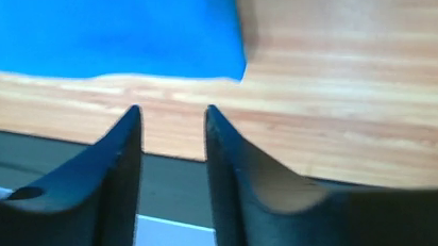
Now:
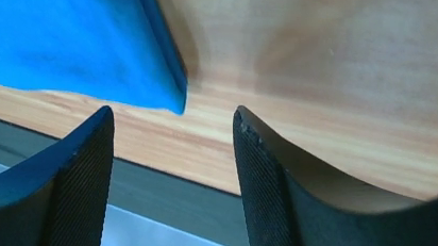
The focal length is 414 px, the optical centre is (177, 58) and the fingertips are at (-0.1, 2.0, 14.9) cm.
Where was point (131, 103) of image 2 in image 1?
[190, 78]
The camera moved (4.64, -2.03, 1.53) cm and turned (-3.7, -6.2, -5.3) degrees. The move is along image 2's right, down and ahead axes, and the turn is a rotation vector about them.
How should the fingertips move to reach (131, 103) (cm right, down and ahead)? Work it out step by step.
Same point in image 1: (190, 78)
Lens distortion: small
With the camera's turn undone = (190, 78) rotated by (3.7, 6.2, 5.3) degrees = (234, 55)
Shift in x = 234 - 131 = 103 px
Pixels from centre = 234 - 177 = 57 px
Depth = (focal length * move right - pixels from centre * move ahead) / shift = (414 * 4.64 - 57 * 1.53) / 103 = (1920.96 - 87.21) / 103 = 1833.75 / 103 = 17.8 cm
Right of the camera = (x - centre x) * depth / focal length = (131 - 177) * 17.8 / 414 = -2.0 cm
Down from the camera = (y - centre y) * depth / focal length = (103 - 58) * 17.8 / 414 = 1.9 cm
Offset = (right, down, depth) - fingertips = (-2.0, 1.9, 17.8) - (-0.1, 2.0, 14.9) = (-1.9, -0.1, 2.9) cm
Between the fingers? no
